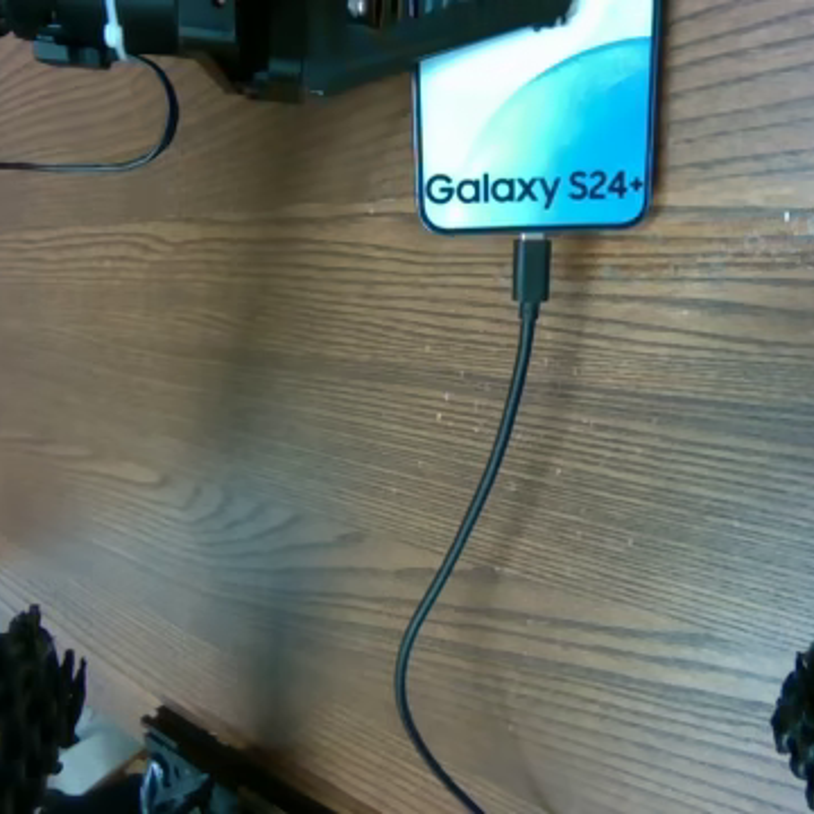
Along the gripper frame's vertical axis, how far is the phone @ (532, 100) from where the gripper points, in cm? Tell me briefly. It's 6.2 cm up in the gripper's frame.
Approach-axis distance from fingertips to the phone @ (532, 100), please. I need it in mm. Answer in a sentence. For the fingertips to be even with the phone @ (532, 100), the arm must advance 180 mm.
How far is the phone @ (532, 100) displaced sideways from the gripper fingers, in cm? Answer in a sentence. The lateral shift required before the jaws line up with the phone @ (532, 100) is 2.6 cm to the right.
